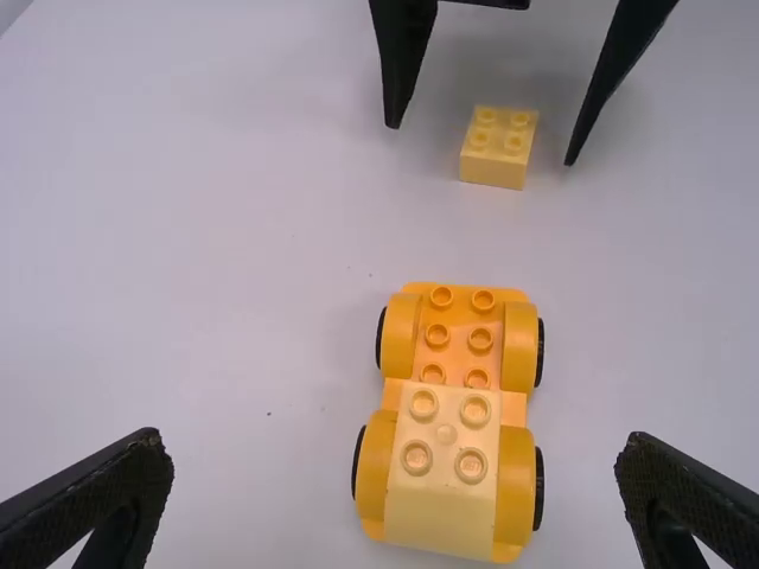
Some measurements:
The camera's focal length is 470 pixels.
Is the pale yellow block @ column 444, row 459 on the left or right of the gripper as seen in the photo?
Right
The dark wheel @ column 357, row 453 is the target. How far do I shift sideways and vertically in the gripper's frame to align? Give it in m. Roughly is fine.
Left 0.01 metres and down 0.04 metres
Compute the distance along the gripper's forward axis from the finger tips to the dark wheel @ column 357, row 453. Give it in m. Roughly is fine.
0.04 metres
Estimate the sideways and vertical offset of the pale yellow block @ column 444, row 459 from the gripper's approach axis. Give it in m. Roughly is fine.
Right 0.02 metres and down 0.03 metres
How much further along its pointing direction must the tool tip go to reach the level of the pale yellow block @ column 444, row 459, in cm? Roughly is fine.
3 centimetres
